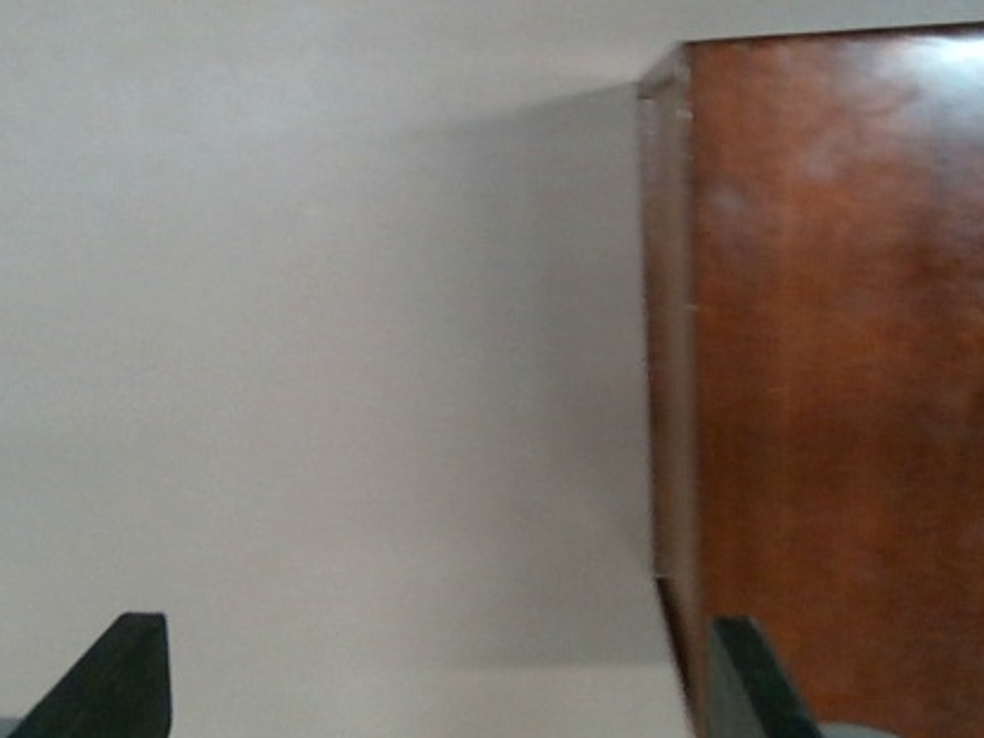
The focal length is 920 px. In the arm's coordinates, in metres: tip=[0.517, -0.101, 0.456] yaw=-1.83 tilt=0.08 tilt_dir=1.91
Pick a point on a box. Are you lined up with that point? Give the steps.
Box: pixel (961, 379)
Where the gripper would land: (526, 318)
Gap right in the picture ≈ 0.197 m
Gap up in the picture ≈ -0.001 m
Picture right, in the arm's axes = (cos(yaw), sin(yaw)) = (cos(-1.83), sin(-1.83)) = (-0.256, -0.967)
Picture up, in the arm's axes = (-sin(yaw), cos(yaw)) = (0.967, -0.256)
Move = gap right × picture right + gap up × picture up = 0.197 × (-0.256, -0.967) + (-0.001) × (0.967, -0.256) = (-0.051, -0.190) m
Goal = tip + move = (0.517, -0.101) + (-0.051, -0.190) = (0.466, -0.291) m
Length of the move = √((-0.051)² + (-0.190)²) = 0.197 m
Lined up (within 0.02 m)? 0.197 ≥ 0.02, so no
